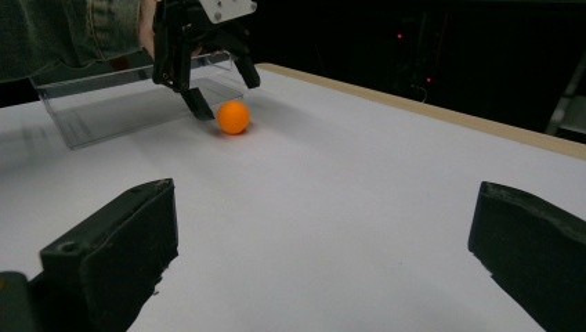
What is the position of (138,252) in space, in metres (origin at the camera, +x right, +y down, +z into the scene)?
(-0.035, 0.020, 0.068)

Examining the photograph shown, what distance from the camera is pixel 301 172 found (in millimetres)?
301

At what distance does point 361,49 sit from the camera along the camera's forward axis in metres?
1.392

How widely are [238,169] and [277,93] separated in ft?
0.764

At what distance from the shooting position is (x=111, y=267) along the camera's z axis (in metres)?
0.058

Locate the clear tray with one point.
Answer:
(125, 104)

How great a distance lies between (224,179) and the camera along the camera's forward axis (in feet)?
0.971

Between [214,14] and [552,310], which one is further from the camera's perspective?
[214,14]

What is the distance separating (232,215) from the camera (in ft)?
0.823

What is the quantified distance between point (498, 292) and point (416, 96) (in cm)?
161.3

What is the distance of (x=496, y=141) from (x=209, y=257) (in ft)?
1.081

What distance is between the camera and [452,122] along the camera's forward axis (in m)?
0.416

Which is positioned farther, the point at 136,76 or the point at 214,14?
the point at 136,76

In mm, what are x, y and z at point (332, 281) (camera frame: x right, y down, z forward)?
(26, 74, 193)

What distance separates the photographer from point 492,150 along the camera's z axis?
0.325 meters

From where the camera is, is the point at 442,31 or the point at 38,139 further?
the point at 442,31

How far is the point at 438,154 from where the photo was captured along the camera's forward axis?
0.322 m

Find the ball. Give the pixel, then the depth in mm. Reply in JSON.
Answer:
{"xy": [234, 116], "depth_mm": 360}

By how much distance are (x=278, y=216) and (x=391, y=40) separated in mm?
1344
